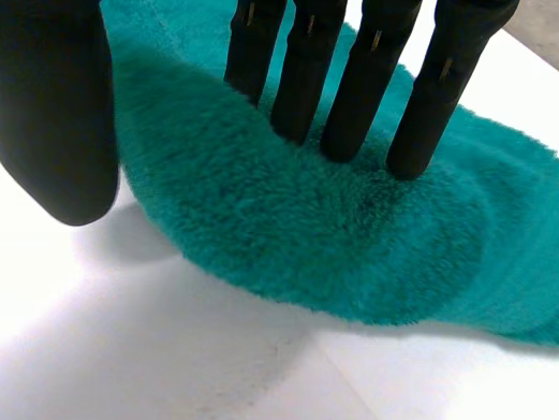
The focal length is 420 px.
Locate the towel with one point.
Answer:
(343,227)

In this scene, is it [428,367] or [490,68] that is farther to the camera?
[490,68]

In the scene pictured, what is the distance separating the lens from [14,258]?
11.8cm

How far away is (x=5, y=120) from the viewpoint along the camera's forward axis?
0.067 meters

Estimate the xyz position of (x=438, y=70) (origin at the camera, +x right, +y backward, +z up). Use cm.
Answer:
(4.7, -12.8, 4.1)

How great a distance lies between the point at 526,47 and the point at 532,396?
0.513 m

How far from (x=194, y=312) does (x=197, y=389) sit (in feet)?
0.075

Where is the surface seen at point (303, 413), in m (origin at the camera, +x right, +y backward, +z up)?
(0.007, -0.127, -0.061)

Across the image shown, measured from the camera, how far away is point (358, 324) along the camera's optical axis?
0.152 m

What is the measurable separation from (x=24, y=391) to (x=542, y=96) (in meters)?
0.491

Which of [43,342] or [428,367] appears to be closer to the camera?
[43,342]

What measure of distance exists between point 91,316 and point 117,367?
0.054ft

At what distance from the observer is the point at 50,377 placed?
0.105 metres

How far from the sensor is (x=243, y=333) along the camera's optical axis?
0.132 m

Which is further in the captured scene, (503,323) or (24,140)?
(503,323)

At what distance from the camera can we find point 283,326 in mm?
140

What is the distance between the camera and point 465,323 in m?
0.172

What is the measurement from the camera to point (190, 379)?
118 mm
